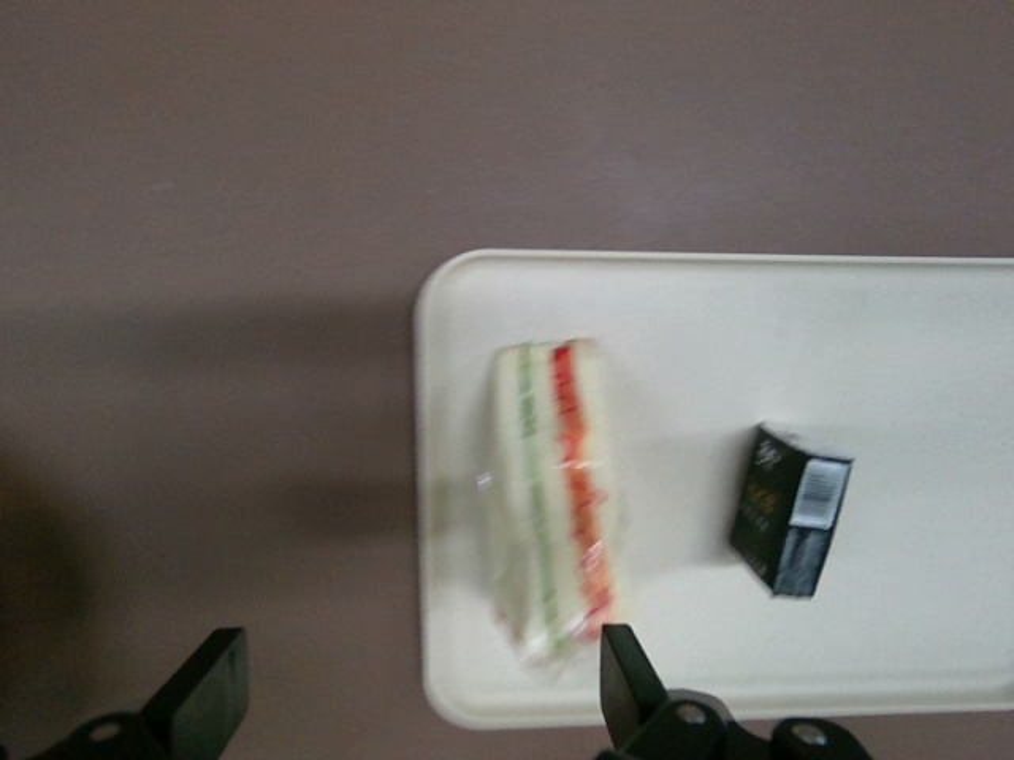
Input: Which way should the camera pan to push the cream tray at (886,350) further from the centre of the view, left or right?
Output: left
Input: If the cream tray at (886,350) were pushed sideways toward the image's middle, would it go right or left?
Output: left
